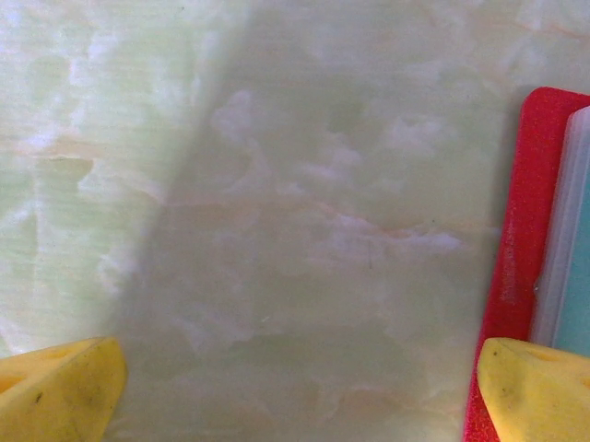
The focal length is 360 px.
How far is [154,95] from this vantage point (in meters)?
0.10

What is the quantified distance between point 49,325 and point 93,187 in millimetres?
39

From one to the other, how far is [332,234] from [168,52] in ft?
0.23

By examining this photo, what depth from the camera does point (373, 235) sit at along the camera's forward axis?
0.323 ft

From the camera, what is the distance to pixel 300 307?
0.316ft

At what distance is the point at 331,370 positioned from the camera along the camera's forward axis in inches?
3.73

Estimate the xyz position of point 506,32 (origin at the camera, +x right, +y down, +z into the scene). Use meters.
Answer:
(0.062, -0.055, 0.105)

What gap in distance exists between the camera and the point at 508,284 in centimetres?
9.3

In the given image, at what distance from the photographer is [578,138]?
0.09 metres

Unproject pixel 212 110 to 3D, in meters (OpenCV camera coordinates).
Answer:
(-0.023, -0.031, 0.102)

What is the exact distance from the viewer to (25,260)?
0.10m

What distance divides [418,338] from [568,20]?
0.10 m

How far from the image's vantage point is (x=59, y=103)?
0.332 ft

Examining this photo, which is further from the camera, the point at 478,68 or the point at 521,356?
the point at 478,68

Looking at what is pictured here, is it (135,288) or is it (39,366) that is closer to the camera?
(39,366)

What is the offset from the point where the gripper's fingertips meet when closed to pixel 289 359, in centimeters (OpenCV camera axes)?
(-0.3, 0.7, 0.0)

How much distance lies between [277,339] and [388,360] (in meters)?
0.03

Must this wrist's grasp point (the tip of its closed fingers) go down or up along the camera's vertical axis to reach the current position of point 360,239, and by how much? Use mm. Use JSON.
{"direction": "up", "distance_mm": 25}

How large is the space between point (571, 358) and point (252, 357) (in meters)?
0.07

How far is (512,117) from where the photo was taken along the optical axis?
4.03 inches

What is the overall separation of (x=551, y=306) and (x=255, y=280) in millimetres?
77

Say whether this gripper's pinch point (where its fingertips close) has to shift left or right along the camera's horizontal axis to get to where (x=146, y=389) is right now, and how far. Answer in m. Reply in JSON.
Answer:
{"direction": "left", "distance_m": 0.040}

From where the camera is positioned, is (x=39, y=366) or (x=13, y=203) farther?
(x=13, y=203)

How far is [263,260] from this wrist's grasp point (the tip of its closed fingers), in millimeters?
22

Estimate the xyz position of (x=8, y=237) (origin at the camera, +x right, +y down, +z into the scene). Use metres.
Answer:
(-0.078, 0.004, 0.097)
